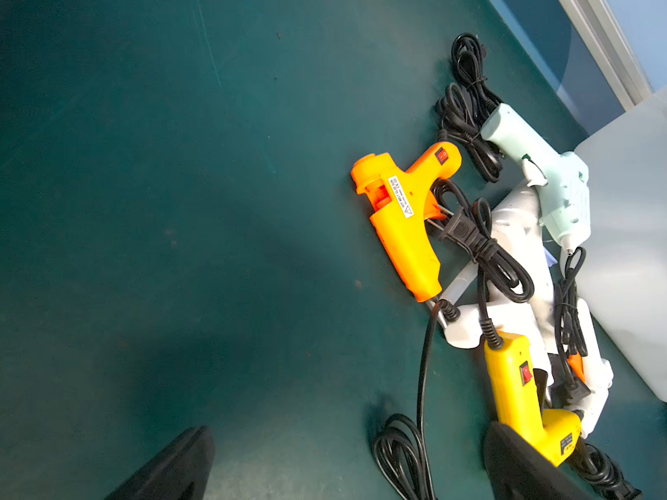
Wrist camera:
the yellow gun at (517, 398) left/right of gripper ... Right
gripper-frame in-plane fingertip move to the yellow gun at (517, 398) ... 11.1 centimetres to the right, then 7.4 centimetres down
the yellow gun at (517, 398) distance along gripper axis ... 6.9 centimetres
